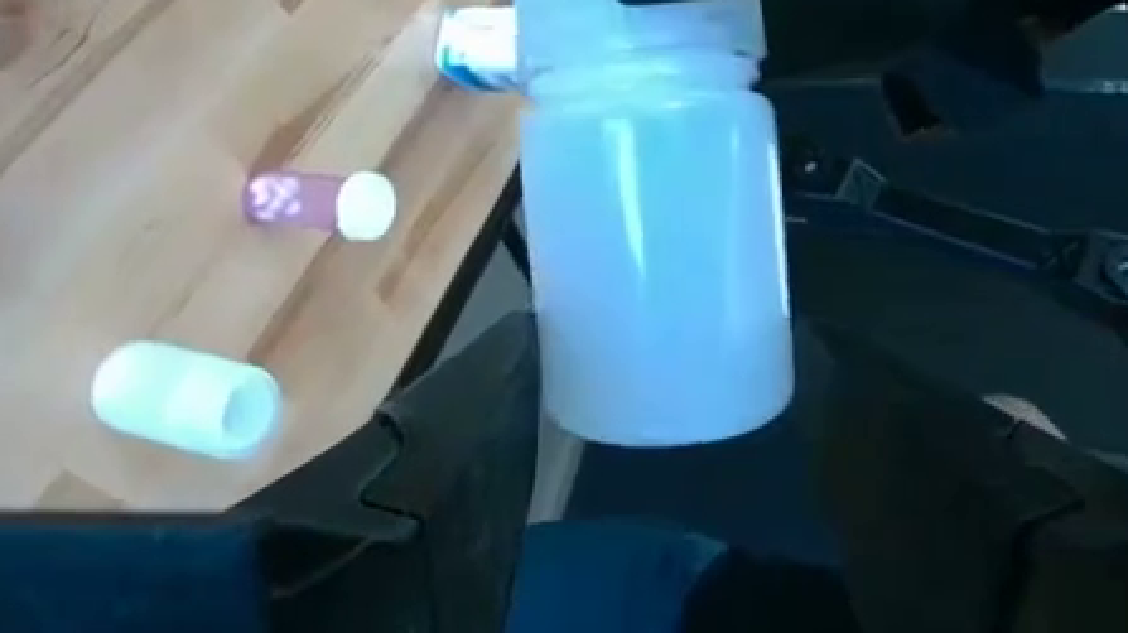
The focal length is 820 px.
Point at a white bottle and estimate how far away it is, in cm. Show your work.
Pixel: (647, 122)
Opposite edges: (634, 7), (675, 444)
Size in the image = sqrt((675 - 634)^2 + (444 - 7)^2) = 439 px
Real size: about 5.1 cm
Distance = focal length * real size / size in the image = 820 * 5.1 / 439 = 9.5 cm
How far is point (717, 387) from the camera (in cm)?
9.4
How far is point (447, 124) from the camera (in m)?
0.461
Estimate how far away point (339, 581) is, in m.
0.043
